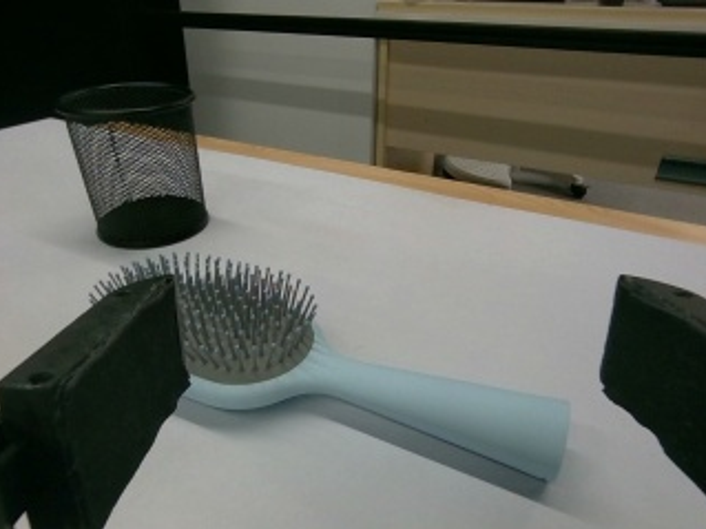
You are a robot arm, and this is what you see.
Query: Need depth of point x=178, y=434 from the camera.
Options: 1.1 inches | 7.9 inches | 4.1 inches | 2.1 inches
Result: 7.9 inches
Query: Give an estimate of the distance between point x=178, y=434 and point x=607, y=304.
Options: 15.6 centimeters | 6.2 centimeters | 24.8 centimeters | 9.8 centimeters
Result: 24.8 centimeters
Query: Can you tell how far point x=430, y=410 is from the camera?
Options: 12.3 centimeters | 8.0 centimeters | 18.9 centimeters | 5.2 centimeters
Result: 18.9 centimeters
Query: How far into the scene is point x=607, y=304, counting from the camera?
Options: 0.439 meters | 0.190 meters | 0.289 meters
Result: 0.289 meters
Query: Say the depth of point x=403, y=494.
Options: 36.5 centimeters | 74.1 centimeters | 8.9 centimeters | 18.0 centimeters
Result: 18.0 centimeters
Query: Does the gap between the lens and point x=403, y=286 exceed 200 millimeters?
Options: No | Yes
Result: Yes
